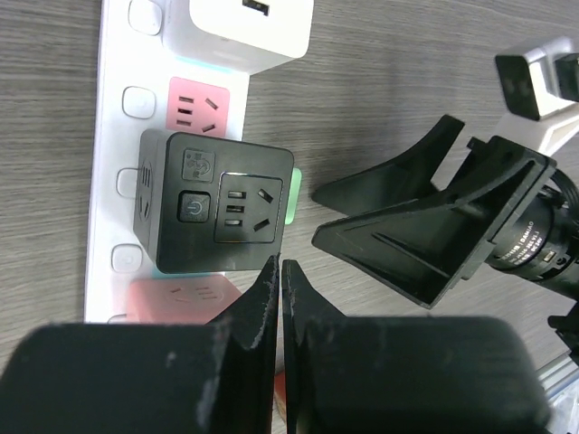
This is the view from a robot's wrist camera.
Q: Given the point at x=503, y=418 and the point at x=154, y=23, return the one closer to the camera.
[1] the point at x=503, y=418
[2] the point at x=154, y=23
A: 1
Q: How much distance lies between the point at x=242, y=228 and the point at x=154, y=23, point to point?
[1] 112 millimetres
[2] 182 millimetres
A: 1
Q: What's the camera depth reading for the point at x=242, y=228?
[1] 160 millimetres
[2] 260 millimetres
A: 1
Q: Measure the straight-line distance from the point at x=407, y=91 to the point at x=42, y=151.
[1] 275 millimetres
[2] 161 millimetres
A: 1
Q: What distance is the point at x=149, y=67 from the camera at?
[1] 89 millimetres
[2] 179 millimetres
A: 2
